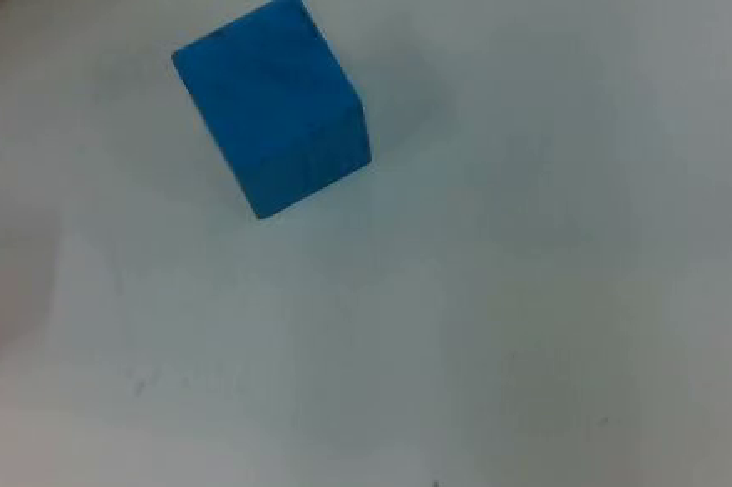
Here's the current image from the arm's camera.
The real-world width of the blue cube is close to 2 in.
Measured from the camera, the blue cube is 14 in away.
